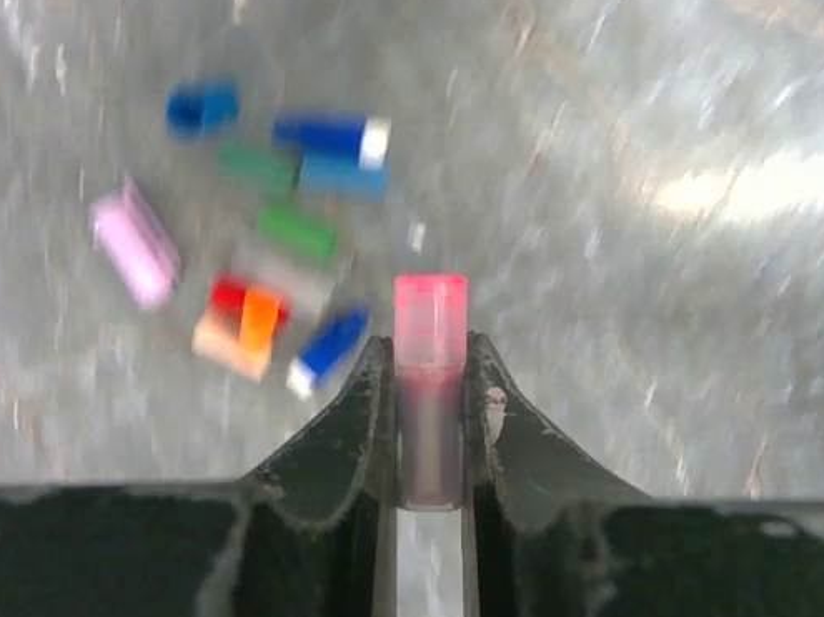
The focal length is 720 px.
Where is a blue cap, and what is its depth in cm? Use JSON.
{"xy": [203, 105], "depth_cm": 24.7}
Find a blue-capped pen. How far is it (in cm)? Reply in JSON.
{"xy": [340, 335], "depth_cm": 27.8}
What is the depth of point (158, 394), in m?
0.30
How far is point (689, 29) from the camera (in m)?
0.24
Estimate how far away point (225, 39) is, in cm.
26.2
